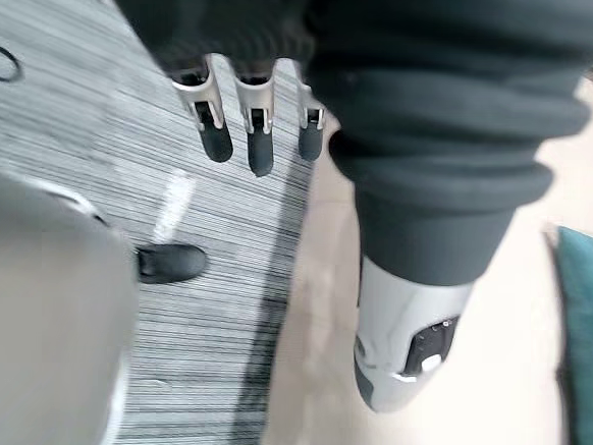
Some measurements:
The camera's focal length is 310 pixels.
Prompt: the surface at (384, 434) further than 70 centimeters from cam
Write 1 for yes and 0 for no.
Response: 0

Prompt: I'd like the distance from the camera to the surface at (445, 282).
Response: Approx. 7.0 centimeters

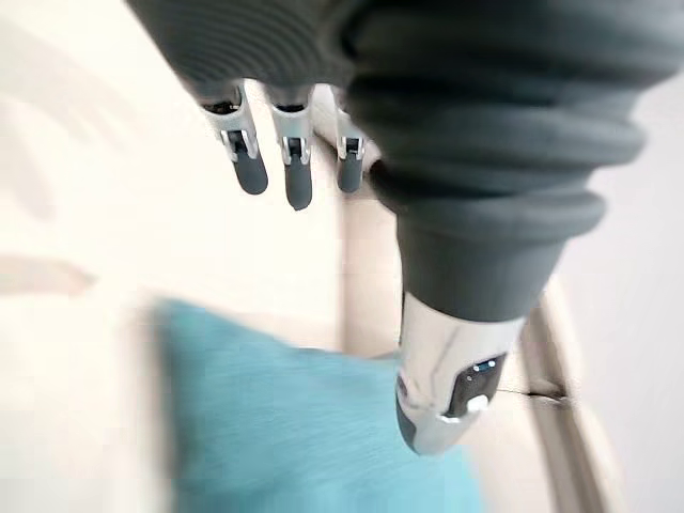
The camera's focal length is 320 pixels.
Prompt: the surface at (16, 77) further than 25 centimeters from cam
Write 1 for yes and 0 for no.
Response: 0

Prompt: I'd like the distance from the camera to the surface at (112, 231).
Response: Approx. 17.8 centimeters

